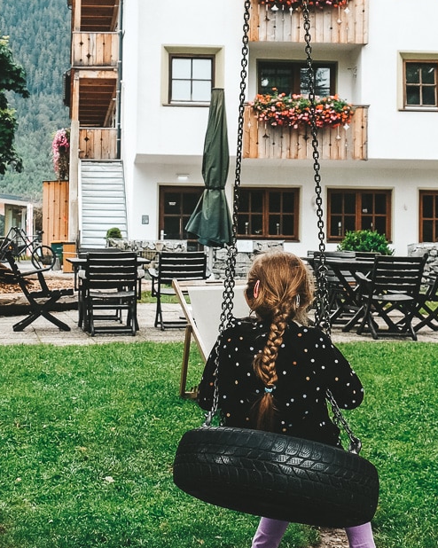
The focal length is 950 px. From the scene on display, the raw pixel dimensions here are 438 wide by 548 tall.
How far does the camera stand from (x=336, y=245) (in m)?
25.1

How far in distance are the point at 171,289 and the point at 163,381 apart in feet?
36.8

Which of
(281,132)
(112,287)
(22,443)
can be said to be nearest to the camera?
(22,443)

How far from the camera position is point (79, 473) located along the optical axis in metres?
5.28

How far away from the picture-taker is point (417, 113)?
2359cm

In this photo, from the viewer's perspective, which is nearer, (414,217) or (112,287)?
(112,287)

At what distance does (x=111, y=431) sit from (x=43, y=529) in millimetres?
2055

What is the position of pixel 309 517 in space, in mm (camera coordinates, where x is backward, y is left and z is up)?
(-2889, -274, -732)

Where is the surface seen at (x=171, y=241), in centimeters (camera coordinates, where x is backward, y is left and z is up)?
(-2429, 120, 83)

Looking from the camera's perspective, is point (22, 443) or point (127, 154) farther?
point (127, 154)

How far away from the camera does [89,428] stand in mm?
6383

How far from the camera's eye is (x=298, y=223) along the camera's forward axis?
25.0 meters

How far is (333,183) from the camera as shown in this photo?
2469 centimetres

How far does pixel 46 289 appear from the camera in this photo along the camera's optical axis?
1373 cm

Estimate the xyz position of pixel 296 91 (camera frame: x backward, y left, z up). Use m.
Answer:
(-24.61, -2.02, 4.75)

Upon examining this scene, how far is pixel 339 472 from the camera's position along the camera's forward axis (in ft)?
9.21

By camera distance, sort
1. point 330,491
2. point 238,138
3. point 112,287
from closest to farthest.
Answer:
point 330,491 < point 238,138 < point 112,287

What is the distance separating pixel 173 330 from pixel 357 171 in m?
13.1

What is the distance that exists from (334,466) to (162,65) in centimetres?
2170

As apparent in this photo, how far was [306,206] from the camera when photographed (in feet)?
81.4

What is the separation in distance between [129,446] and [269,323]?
112 inches

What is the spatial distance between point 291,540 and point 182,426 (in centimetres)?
226

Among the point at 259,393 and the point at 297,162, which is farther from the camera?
the point at 297,162
